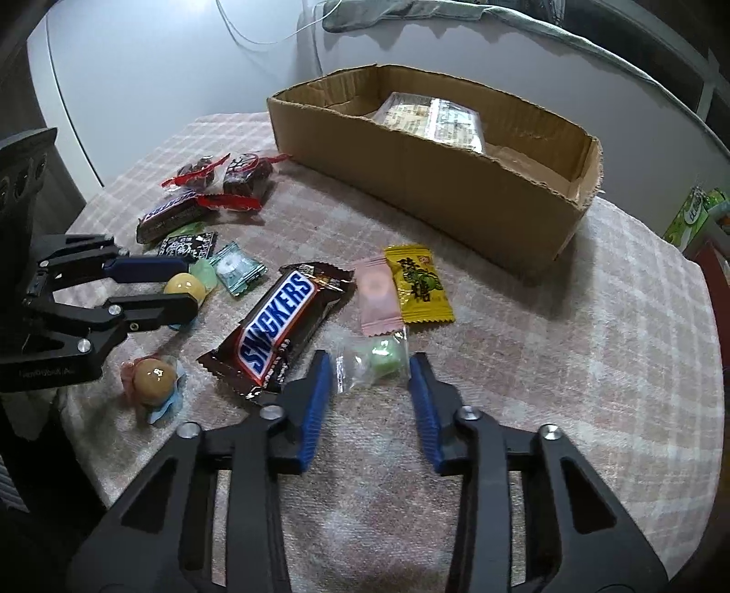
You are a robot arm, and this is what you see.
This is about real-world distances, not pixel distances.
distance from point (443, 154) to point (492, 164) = 26 millimeters.
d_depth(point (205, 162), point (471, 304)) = 49 millimeters.
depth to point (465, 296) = 149 millimeters.
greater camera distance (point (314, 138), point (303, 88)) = Point (303, 88).
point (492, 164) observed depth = 114 millimeters.
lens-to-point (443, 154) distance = 128 millimeters.
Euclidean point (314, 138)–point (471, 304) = 161 millimeters.
